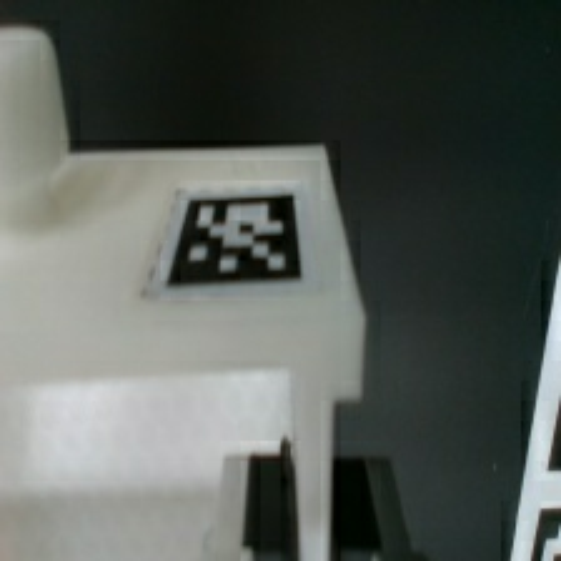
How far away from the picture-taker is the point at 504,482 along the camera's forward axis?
194mm

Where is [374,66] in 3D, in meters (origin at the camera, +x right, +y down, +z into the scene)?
(0.033, -0.044, 0.147)

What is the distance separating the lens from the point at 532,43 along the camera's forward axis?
5.79 inches

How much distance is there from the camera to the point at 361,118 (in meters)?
0.152

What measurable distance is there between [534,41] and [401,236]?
62 millimetres

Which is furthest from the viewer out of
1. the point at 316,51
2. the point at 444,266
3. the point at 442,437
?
the point at 442,437

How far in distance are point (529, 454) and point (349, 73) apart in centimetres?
13.7

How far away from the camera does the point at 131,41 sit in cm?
14.4

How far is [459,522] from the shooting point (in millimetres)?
199

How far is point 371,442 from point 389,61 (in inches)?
3.85

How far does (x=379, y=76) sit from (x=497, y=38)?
0.043 meters

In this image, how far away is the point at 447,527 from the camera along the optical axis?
0.200 metres

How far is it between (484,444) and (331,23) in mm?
132

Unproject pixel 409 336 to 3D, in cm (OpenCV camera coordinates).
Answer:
(5.5, 1.5, 17.5)

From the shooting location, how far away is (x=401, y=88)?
5.90 inches

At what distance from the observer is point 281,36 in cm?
14.4

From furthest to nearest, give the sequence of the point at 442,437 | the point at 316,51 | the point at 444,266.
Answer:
the point at 442,437 > the point at 444,266 > the point at 316,51

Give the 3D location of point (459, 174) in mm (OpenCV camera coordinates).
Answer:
(70, -23, 158)

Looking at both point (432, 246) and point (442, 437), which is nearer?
point (432, 246)

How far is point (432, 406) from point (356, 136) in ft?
0.268

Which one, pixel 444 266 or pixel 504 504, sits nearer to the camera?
pixel 444 266

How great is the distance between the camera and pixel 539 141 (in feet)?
0.512

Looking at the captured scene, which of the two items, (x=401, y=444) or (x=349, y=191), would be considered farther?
(x=401, y=444)
